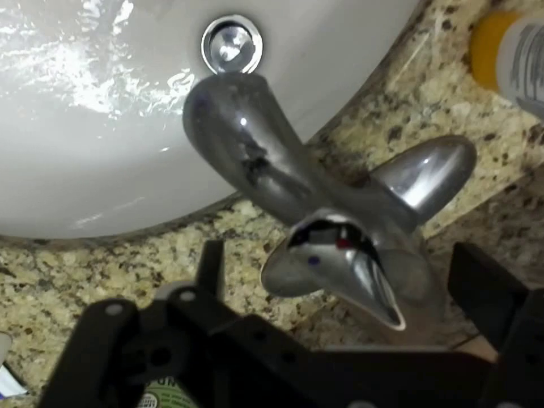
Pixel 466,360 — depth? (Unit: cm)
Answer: Pixel 466,360 sits about 9.6 cm away.
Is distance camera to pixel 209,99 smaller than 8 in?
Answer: Yes
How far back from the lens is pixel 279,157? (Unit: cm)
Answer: Maybe 16.2 cm.
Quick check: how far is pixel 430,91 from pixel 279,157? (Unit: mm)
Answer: Best guess: 116 mm.
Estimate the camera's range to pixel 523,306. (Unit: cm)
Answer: It's 11.9 cm away.
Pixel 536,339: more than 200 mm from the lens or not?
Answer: No
